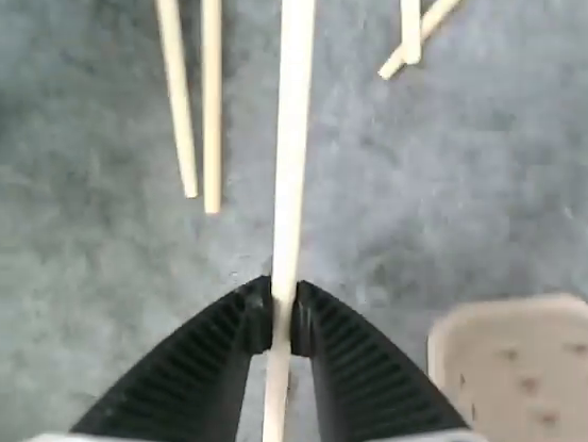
Compared to the spot at pixel (499, 19), how much farther from the lens is the spot at pixel (508, 177), in inches?
approx. 1.0 in

